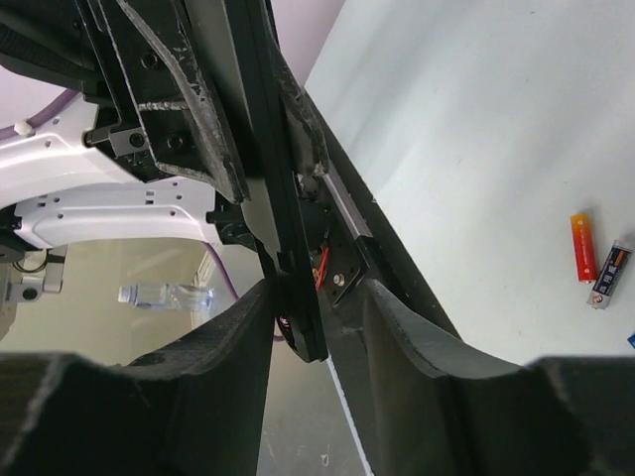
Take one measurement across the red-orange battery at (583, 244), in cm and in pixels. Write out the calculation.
Physical span ≈ 4.3 cm
Edges: (579, 214), (588, 281)
Span in the image = √((588 − 579)² + (281 − 214)²) = 68 px
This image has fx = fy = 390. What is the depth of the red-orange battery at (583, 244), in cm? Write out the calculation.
Distance = focal length × physical span / span in the image = 390 × 4.3 / 68 = 24.7 cm
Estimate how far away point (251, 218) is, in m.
0.126
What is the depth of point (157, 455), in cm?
5.1
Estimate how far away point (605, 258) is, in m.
0.236
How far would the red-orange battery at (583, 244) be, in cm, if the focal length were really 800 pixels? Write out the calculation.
Distance = focal length × physical span / span in the image = 800 × 4.3 / 68 = 50.6 cm
